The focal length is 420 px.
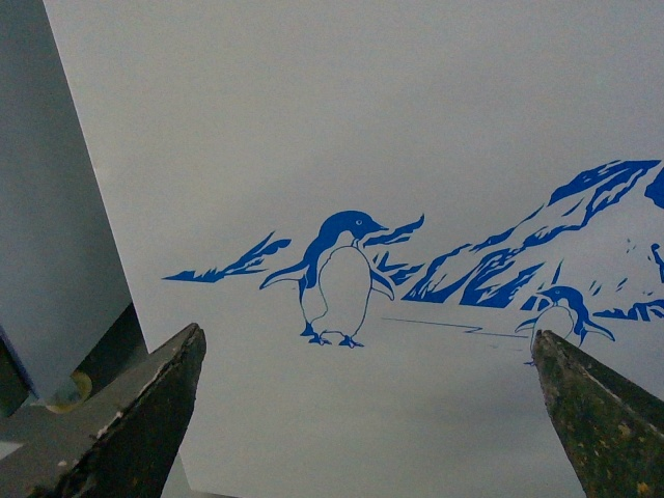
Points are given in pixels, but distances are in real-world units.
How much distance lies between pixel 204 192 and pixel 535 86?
217 millimetres

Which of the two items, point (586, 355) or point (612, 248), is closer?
point (586, 355)

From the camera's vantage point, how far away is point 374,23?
0.741ft

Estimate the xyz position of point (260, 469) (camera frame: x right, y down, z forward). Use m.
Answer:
(-0.079, 0.240, 0.461)

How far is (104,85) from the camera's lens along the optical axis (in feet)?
0.855

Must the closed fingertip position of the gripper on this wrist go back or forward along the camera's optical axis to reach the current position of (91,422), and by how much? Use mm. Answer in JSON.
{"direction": "back", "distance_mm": 36}

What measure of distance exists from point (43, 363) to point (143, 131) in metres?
0.472

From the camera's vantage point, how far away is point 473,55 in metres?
0.227

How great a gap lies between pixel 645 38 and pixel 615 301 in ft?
0.559

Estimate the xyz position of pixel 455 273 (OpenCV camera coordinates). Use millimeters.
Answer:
(89, 13, 298)

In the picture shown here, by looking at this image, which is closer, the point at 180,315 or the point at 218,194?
the point at 218,194

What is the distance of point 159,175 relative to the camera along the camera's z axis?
288 mm

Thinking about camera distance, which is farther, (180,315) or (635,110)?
(180,315)

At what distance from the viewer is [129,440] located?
0.228 feet

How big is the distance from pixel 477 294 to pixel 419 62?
0.542ft

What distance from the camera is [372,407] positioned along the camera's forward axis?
0.381m

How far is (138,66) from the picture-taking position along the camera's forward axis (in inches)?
9.93

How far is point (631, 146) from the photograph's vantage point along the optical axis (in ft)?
0.784

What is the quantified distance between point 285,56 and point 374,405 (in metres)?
0.296

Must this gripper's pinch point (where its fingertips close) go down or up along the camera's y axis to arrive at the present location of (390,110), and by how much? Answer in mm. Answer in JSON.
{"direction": "up", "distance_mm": 107}

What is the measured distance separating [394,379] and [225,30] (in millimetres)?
290

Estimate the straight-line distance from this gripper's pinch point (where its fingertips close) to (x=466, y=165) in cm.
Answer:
18.8

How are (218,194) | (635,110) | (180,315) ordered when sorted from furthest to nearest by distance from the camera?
(180,315) → (218,194) → (635,110)

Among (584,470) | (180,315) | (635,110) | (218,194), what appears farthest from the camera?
(180,315)

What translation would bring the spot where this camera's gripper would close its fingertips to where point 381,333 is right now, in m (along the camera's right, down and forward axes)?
(0.031, 0.042, 0.234)

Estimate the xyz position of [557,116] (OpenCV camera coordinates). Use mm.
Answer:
(130, -79, 236)

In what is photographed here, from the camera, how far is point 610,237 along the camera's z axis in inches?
10.58
